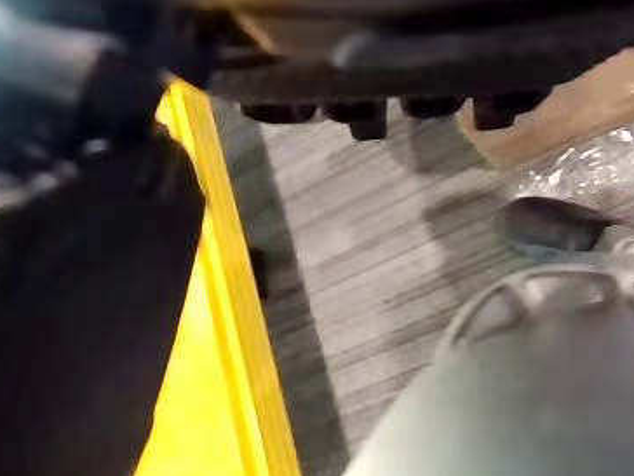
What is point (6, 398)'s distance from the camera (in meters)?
0.042

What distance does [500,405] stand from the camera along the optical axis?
0.335 feet

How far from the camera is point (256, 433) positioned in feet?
1.630

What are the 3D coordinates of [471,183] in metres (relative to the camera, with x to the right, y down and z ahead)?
(0.175, -0.060, 0.590)

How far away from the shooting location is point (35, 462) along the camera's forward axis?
0.154ft

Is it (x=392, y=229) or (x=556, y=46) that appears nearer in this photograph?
(x=556, y=46)

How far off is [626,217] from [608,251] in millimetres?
72

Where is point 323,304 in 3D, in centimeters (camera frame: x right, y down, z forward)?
(0.9, 8.3, 66.5)

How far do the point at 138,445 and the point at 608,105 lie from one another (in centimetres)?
57.6

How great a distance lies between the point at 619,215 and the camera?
1.719ft

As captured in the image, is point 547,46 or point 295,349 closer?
point 547,46

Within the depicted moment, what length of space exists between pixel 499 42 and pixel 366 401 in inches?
24.23

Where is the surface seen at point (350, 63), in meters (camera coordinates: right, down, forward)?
(0.004, -0.021, 0.062)

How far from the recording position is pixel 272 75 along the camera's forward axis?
0.214 feet

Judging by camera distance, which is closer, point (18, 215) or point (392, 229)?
point (18, 215)

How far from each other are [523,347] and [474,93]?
0.242 ft

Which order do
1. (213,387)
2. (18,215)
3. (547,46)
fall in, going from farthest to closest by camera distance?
(213,387) > (547,46) > (18,215)

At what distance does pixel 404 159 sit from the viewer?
24.62 inches

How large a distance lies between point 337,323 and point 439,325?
128mm

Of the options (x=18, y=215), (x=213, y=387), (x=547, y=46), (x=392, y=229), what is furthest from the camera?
(x=392, y=229)

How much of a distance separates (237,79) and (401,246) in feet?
1.862

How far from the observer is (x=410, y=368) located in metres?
0.613

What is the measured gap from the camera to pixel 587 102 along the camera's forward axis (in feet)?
1.722
